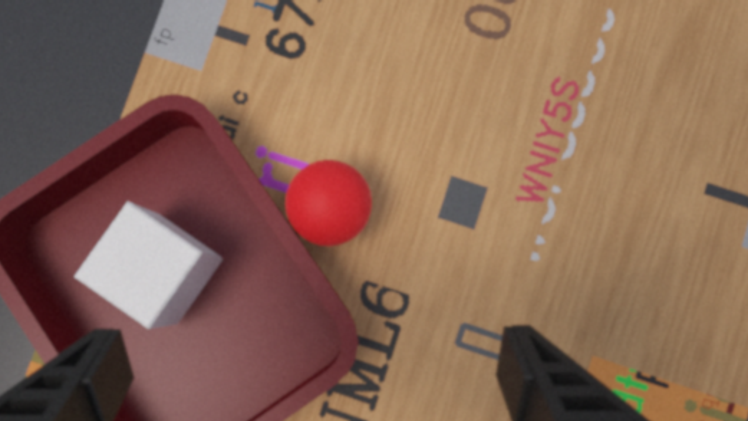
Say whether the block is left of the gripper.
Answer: yep
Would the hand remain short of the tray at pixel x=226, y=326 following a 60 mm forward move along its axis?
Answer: yep
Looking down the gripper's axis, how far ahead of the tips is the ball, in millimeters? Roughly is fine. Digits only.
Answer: 100
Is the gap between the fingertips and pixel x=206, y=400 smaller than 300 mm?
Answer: yep
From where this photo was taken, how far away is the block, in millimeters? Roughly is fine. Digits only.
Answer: 221
